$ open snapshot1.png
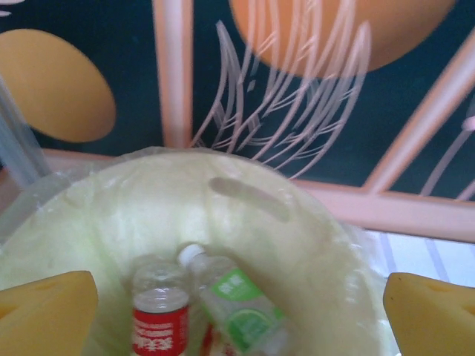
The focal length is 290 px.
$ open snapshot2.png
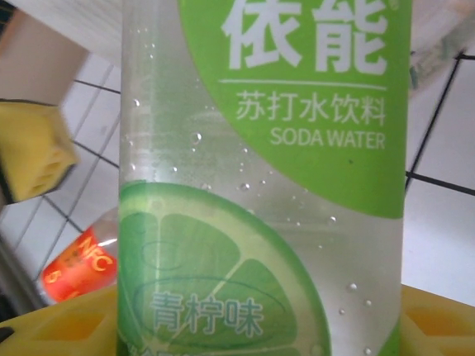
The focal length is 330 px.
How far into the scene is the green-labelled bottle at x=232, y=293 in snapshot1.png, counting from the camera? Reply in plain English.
The distance from the camera to the green-labelled bottle at x=232, y=293 in snapshot1.png comes out to 31.1 cm.
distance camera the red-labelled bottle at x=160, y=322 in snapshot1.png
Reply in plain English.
The image puts the red-labelled bottle at x=160, y=322 in snapshot1.png at a depth of 30.3 cm.
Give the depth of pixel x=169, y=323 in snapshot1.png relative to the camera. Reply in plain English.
Pixel x=169, y=323 in snapshot1.png is at a depth of 30.7 cm.
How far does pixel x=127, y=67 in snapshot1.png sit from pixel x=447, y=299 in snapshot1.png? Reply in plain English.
Between pixel x=447, y=299 in snapshot1.png and pixel x=127, y=67 in snapshot1.png, the distance is 39.6 cm.
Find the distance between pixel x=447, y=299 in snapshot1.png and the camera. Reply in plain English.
The camera is separated from pixel x=447, y=299 in snapshot1.png by 7.2 cm.
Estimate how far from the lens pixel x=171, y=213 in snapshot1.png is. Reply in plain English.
The depth of pixel x=171, y=213 in snapshot1.png is 32.6 cm.
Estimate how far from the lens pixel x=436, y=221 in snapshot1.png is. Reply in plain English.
Relative to the camera, pixel x=436, y=221 in snapshot1.png sits at a depth of 58.1 cm.
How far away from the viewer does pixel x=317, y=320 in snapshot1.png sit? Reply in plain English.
Pixel x=317, y=320 in snapshot1.png sits 25.3 cm from the camera.
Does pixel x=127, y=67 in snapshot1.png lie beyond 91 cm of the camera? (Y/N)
N
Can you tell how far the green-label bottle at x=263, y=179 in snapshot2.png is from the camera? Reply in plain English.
The distance from the camera to the green-label bottle at x=263, y=179 in snapshot2.png is 5.2 cm.
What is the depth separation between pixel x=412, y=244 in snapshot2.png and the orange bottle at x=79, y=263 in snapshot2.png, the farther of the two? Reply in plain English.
The depth offset of the orange bottle at x=79, y=263 in snapshot2.png relative to pixel x=412, y=244 in snapshot2.png is 10.3 cm.
